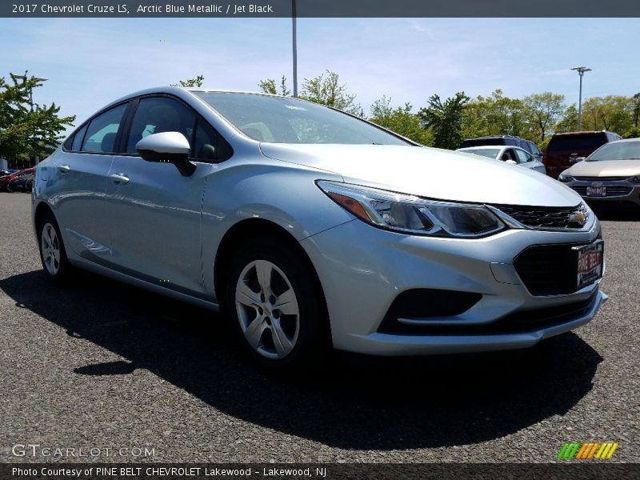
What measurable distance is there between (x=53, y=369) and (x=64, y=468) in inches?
44.5

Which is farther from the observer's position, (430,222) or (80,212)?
(80,212)

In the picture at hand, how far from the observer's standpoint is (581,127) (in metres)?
73.4

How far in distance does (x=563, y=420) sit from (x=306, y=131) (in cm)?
217

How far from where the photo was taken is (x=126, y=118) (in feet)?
14.3

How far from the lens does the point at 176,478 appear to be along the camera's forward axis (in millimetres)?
2176

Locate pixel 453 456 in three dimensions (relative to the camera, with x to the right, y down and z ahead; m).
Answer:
(0.50, 0.81, 2.30)

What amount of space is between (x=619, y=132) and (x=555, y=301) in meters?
82.5

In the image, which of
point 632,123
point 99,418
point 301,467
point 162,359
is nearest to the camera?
point 301,467

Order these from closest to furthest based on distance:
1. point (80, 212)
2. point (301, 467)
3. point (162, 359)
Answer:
point (301, 467) → point (162, 359) → point (80, 212)

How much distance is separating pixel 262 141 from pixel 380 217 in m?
1.03

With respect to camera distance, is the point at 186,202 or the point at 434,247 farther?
the point at 186,202

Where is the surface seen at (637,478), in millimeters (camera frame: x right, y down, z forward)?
(1103, 828, 2137)

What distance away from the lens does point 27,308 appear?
4.53 meters

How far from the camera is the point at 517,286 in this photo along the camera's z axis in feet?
8.54

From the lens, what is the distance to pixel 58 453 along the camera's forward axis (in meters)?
2.34

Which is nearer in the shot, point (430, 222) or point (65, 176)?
point (430, 222)

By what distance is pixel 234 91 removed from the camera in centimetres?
411

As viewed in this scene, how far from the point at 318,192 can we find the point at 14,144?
147ft

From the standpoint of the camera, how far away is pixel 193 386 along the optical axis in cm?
300

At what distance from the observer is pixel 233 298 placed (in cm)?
320

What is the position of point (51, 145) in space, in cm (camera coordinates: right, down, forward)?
(-1926, -680, 4409)

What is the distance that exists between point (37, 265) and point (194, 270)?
3.68 metres
